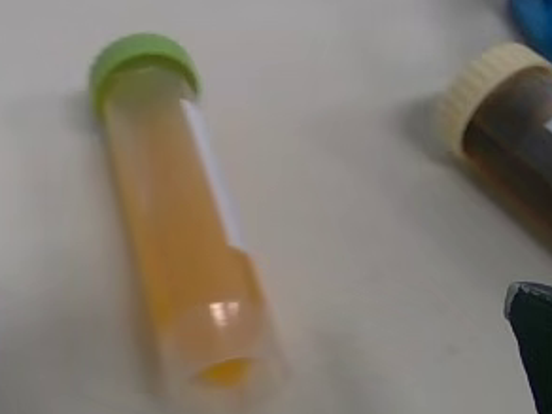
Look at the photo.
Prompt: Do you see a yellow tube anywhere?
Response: yes

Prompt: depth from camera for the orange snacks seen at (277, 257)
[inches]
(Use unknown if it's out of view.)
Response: unknown

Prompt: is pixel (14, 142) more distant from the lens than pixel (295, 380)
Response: yes

